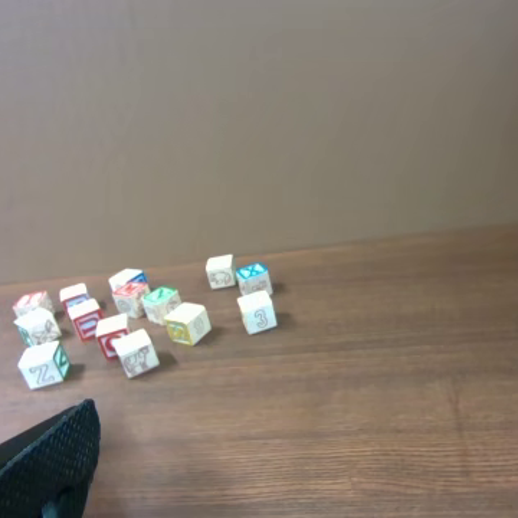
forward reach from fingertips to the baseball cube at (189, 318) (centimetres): 32
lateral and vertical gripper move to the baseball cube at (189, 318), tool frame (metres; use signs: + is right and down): -0.14, 0.18
